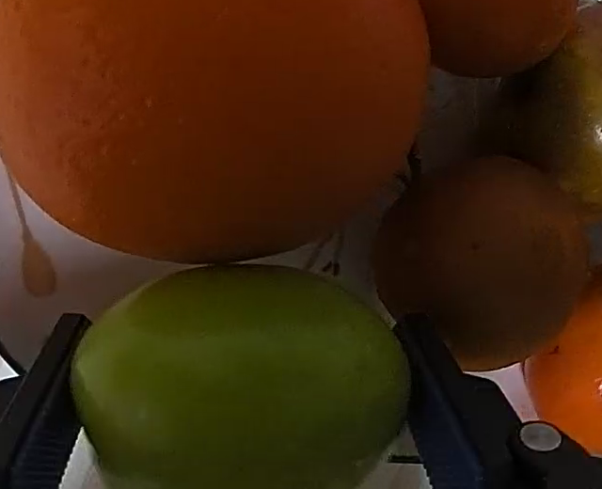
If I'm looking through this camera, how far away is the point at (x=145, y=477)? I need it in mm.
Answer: 84 millimetres
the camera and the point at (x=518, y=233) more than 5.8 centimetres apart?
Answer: yes
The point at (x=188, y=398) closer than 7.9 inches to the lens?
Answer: yes
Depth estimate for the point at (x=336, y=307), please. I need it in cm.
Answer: 9.5 centimetres
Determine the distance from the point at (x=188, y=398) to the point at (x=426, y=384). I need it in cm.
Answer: 4.0 centimetres
